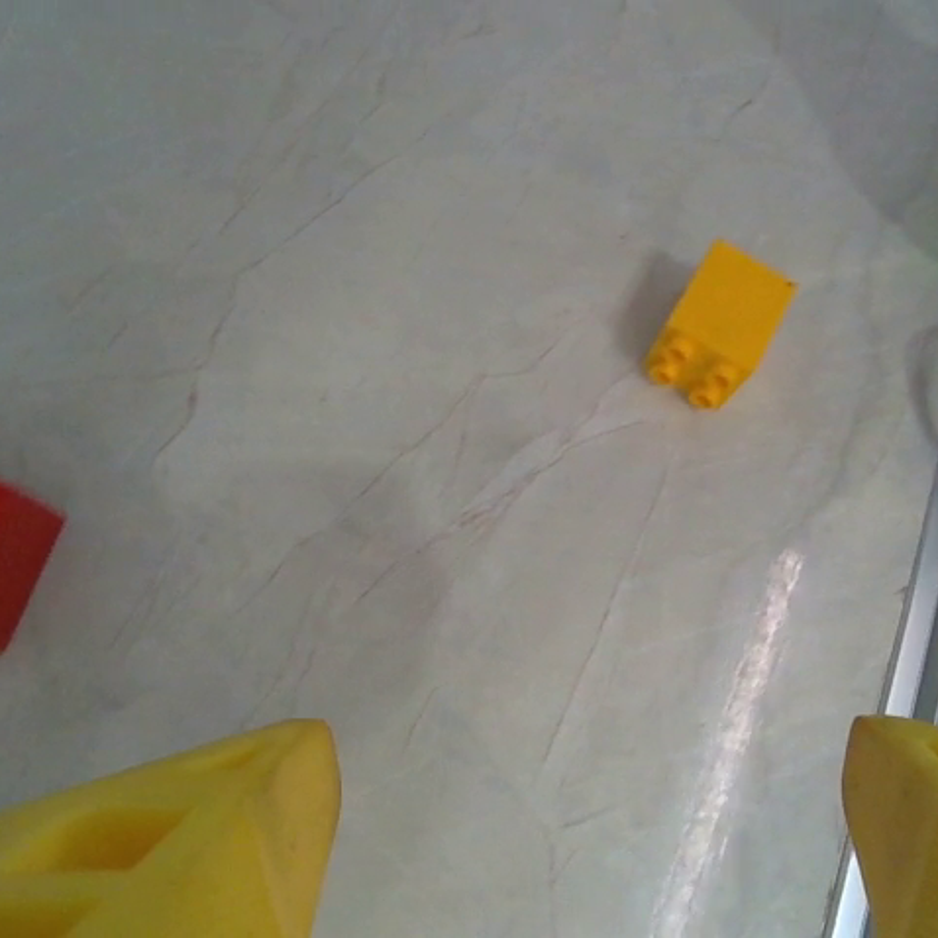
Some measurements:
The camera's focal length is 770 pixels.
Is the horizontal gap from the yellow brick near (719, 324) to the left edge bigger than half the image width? yes
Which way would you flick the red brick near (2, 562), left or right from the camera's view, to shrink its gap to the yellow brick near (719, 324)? right
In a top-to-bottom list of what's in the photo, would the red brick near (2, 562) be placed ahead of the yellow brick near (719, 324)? no
